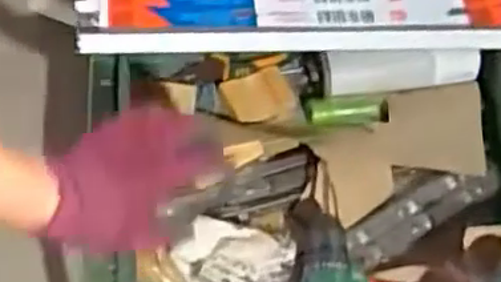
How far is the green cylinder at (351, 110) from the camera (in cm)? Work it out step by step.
Edges: (304, 113), (388, 108)
Actual size ≈ 10.3 cm
Apparent size = √((388 - 304)² + (113 - 108)²) = 84 px
Focal length ≈ 770 px
Depth = focal length × actual size / apparent size = 770 × 10.3 / 84 = 94.4 cm
